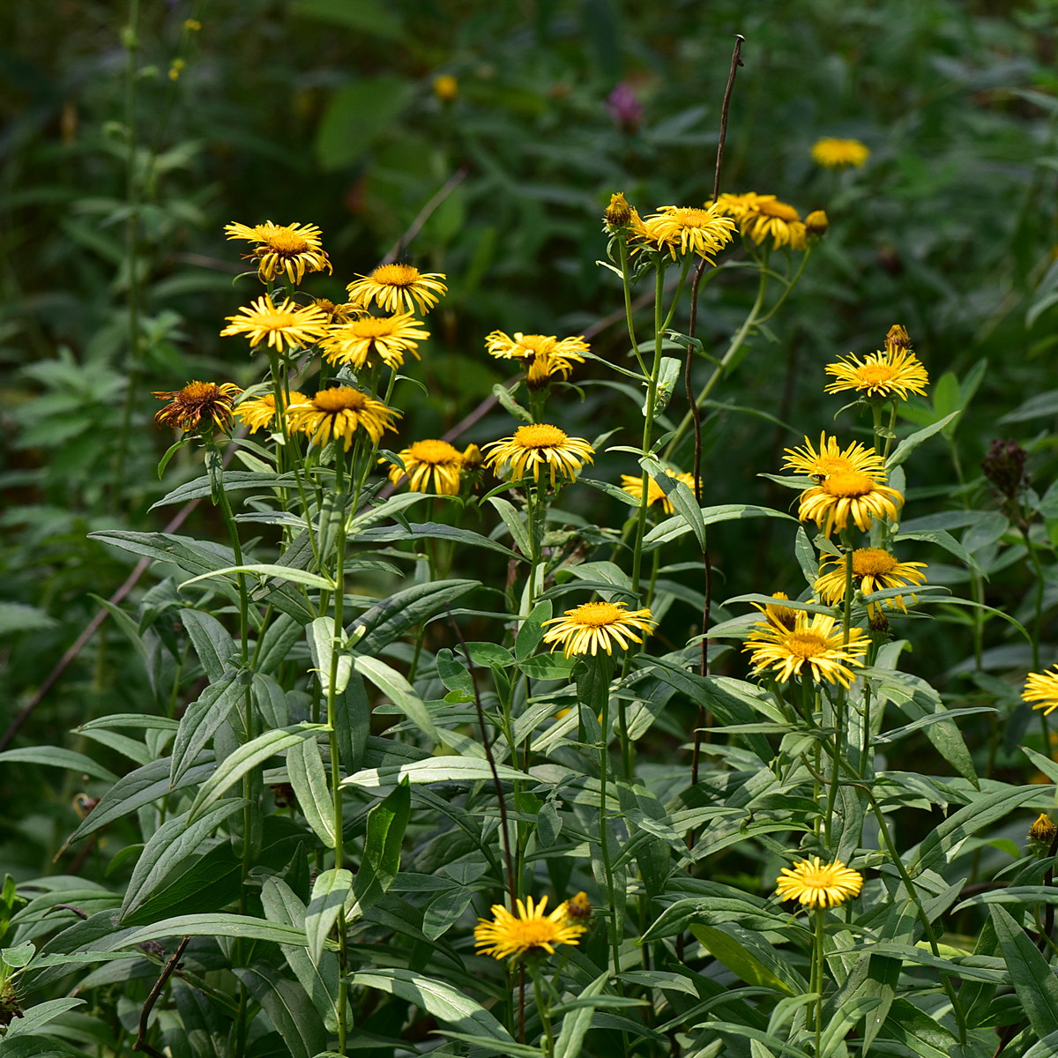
How far is the broad green leaf at pixel column 212, row 930 away from the green lance-shaped leaf at pixel column 435, row 1001? 0.064 metres.
Where along the depth axis is the green lance-shaped leaf at pixel column 435, row 1001, counting from the camera? 0.483 metres.
How far away does the broad green leaf at pixel column 212, row 930 sit from the point where this was shot? 0.481 metres.
